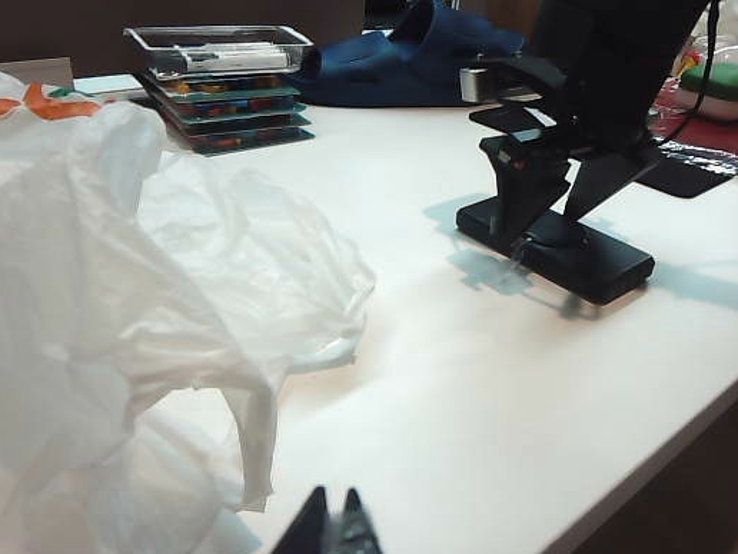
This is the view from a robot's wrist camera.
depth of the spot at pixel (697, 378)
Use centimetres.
Depth: 37.3 centimetres.

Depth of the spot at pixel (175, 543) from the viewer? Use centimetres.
25.9 centimetres, roughly.

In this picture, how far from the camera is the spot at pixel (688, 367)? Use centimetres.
I'd say 38.2 centimetres.

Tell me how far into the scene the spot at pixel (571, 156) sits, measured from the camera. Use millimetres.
I'd say 416 millimetres.

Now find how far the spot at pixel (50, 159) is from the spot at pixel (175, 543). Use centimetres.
About 15.0 centimetres.

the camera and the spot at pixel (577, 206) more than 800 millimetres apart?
No.

